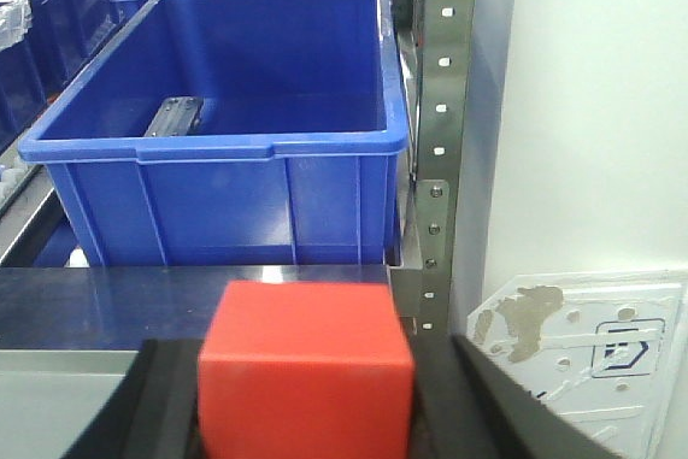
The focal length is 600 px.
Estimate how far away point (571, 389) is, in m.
0.858
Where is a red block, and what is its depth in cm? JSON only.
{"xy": [305, 417], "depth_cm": 8.8}
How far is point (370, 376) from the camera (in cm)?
8.6
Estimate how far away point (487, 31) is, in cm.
74.7
